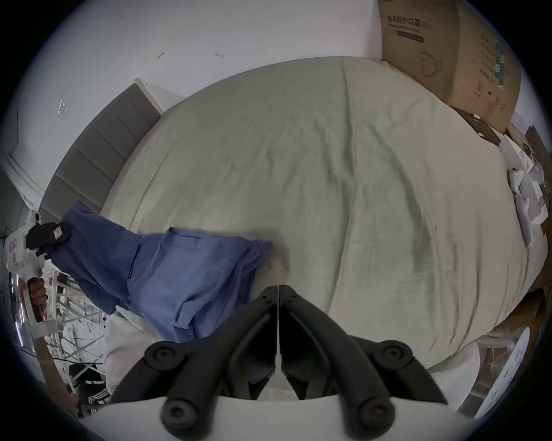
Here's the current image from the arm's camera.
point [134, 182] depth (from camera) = 41.3 cm
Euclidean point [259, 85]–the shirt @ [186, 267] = 61.4 cm
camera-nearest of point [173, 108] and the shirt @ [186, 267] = the shirt @ [186, 267]
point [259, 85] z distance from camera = 45.6 cm
